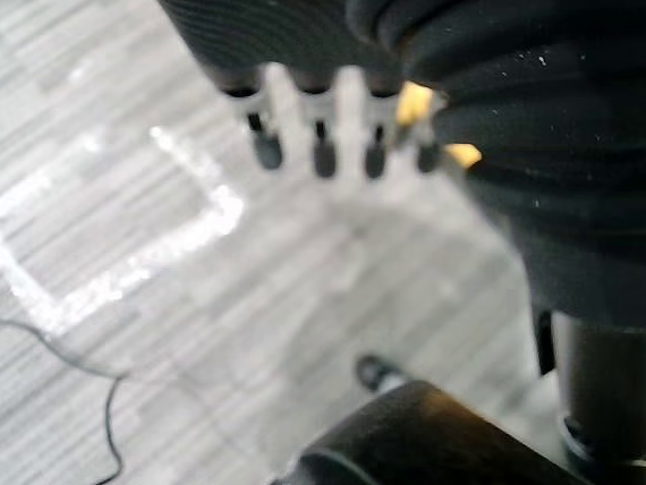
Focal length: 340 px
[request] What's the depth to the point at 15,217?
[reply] 63.1 centimetres.
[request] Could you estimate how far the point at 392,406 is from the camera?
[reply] 11.1 centimetres.
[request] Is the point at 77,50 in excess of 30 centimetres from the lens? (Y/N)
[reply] Y
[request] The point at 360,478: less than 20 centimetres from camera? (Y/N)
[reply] Y
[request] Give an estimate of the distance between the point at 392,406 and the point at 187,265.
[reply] That's roughly 55.7 centimetres.
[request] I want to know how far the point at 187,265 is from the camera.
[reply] Around 60.4 centimetres.
